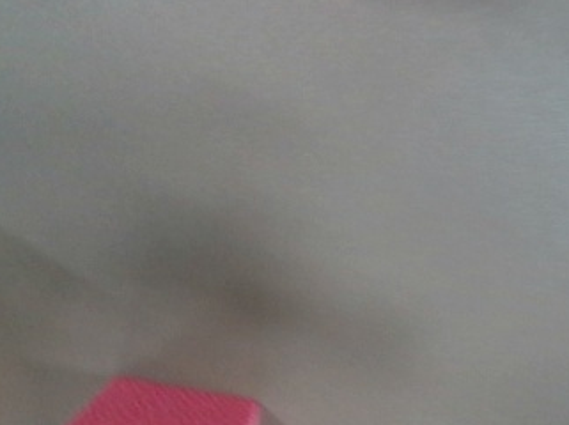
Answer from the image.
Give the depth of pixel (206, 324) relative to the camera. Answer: That's 11in.
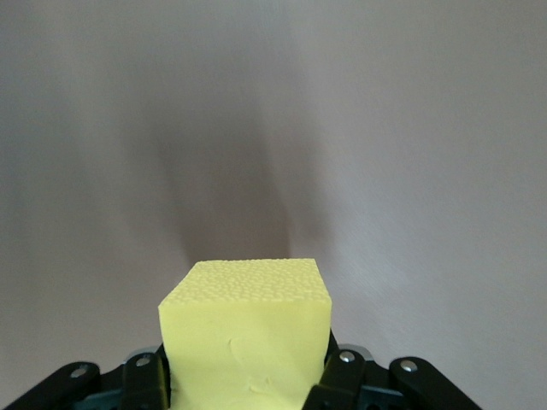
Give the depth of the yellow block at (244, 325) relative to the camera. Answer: That's 4in.
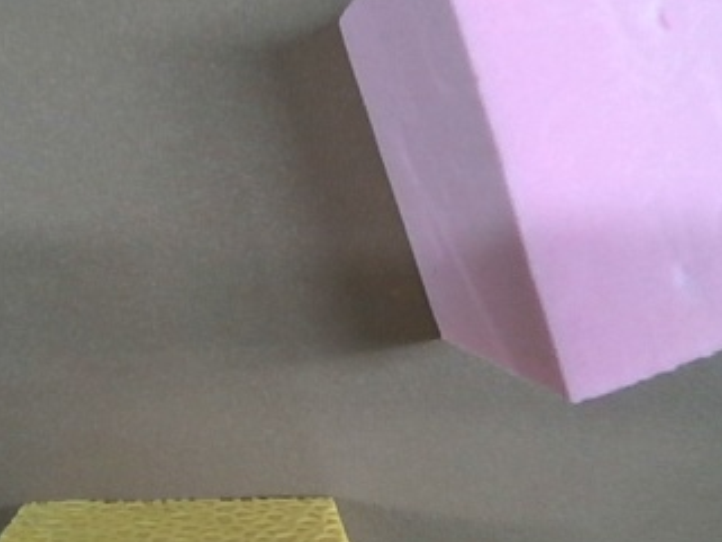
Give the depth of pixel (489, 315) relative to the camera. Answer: That's 5in.
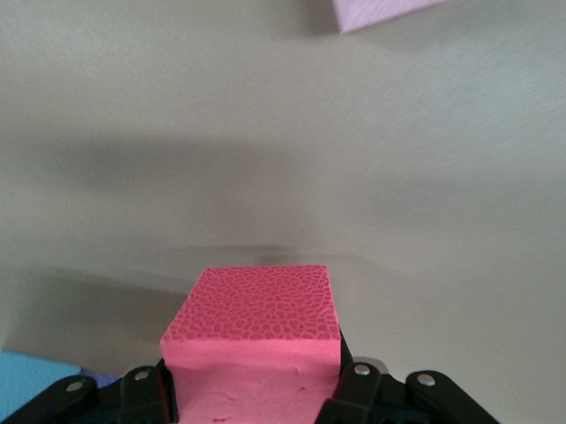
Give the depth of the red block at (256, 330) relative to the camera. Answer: That's 5in.
